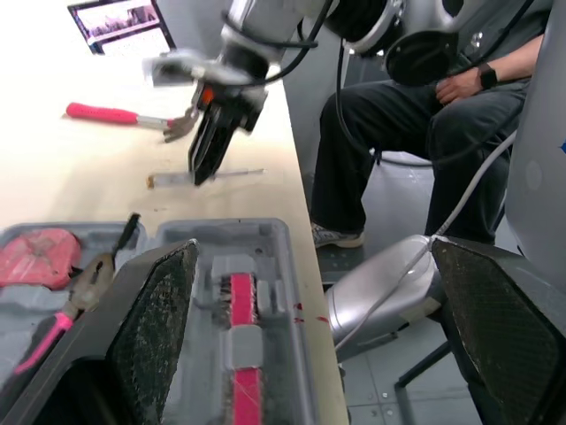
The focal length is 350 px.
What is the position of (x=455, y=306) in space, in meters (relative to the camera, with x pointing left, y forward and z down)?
(-0.046, 0.092, 0.024)

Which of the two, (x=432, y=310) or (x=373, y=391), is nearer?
(x=432, y=310)

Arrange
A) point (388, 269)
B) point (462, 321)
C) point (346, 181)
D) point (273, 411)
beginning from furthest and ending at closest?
point (346, 181) > point (388, 269) > point (273, 411) > point (462, 321)

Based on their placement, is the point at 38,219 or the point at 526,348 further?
the point at 38,219

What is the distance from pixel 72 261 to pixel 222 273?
122mm

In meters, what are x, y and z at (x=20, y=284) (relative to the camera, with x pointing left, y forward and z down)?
(0.199, 0.256, 0.052)

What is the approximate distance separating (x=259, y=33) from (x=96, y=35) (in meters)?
0.761

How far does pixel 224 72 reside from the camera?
288mm

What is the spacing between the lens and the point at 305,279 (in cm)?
29.6

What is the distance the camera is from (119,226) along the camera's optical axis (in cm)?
30.2

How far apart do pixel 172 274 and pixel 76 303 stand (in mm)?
214

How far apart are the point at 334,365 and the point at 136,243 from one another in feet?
0.615

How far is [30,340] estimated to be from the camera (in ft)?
0.747

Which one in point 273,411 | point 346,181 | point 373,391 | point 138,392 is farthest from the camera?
point 346,181

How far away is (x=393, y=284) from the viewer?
0.410 m

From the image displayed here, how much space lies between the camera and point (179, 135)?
1.485 feet

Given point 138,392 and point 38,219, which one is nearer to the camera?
point 138,392

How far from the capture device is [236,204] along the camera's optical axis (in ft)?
1.181

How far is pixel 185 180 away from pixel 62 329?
19.6 cm

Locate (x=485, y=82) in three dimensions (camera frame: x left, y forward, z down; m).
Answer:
(-0.489, 0.836, -0.324)

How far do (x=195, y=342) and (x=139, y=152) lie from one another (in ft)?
0.875

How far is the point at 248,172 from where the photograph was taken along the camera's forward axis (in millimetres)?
403

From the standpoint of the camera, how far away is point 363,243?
117.4cm
